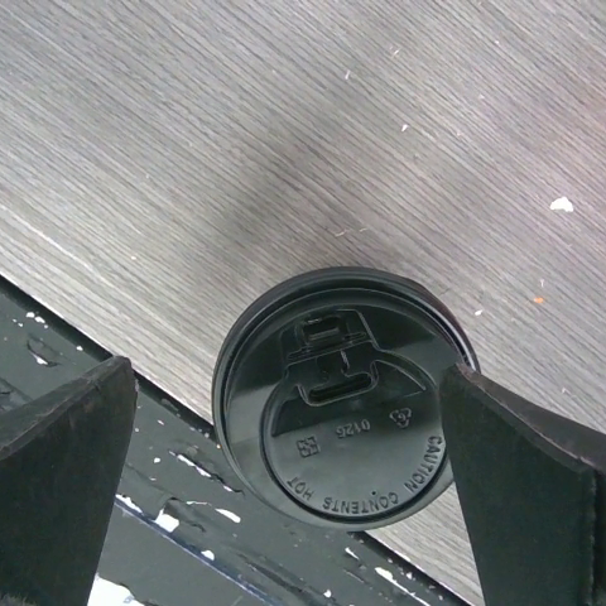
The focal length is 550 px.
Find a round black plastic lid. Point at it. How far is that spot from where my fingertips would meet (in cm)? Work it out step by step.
Where the fingertips would meet: pixel (285, 376), depth ≈ 14.9 cm
Round black plastic lid: pixel (341, 350), depth ≈ 16.6 cm
Ahead = object depth − fingertip depth = 16.6 − 14.9 = 1.7 cm
Right of the fingertips ≈ 1.7 cm
Down from the fingertips ≈ -0.6 cm
Distance = √(ahead² + right² + down²) = √(1.7² + 1.7² + (-0.6)²) = 2.5 cm
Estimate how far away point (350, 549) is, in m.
0.297
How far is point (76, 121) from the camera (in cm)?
25.1
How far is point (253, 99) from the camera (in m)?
0.248
